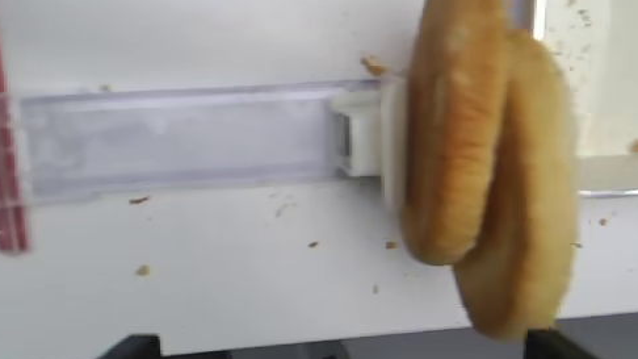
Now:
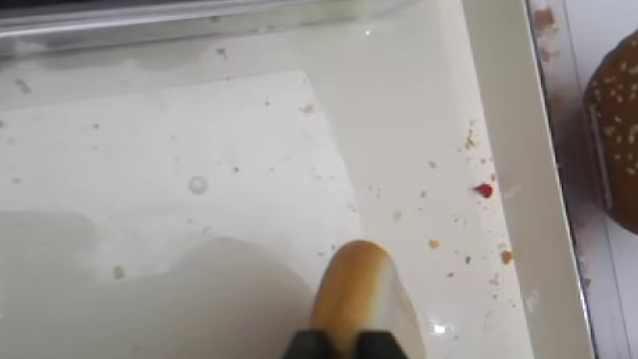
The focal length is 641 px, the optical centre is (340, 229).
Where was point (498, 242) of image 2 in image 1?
out of view
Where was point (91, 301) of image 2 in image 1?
out of view
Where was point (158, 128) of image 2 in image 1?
out of view
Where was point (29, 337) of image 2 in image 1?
out of view
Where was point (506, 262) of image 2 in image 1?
out of view
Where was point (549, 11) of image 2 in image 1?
out of view
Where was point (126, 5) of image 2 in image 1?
out of view
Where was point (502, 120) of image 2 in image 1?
out of view
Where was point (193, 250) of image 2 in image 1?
out of view
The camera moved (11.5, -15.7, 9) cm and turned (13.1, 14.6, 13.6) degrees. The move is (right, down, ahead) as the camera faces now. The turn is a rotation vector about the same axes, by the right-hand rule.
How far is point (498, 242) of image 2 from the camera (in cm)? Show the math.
Same point in image 1: out of view, so can't triangulate
Depth by eye ≈ 25.2 cm
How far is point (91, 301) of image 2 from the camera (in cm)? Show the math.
Same point in image 1: out of view, so can't triangulate
Depth by eye ≈ 19.1 cm
